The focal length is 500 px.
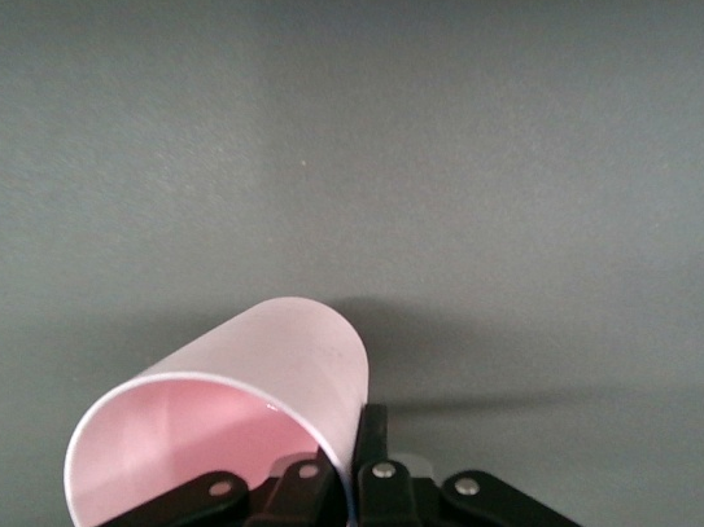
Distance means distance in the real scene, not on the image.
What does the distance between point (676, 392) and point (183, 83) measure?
25.7 centimetres

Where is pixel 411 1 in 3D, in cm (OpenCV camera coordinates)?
(2.5, -11.1, 21.0)

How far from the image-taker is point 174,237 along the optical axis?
22.8cm

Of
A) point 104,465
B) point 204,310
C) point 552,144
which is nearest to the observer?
point 104,465

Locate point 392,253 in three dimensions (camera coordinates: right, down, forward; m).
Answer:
(0.018, -0.005, 0.220)

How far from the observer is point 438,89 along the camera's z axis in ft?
0.696

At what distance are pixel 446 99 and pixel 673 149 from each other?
0.326ft

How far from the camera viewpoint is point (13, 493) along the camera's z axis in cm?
24.7

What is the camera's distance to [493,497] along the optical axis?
105 millimetres

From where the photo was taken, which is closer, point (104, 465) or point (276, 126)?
point (104, 465)

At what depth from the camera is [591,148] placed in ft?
0.684

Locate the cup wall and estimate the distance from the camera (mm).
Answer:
(293, 368), 142 mm

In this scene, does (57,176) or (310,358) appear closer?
(310,358)

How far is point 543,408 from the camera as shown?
0.722 feet

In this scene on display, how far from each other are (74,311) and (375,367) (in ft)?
0.460

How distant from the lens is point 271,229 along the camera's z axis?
0.734ft

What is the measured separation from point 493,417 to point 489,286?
0.060 meters

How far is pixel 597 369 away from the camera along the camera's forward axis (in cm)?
21.6
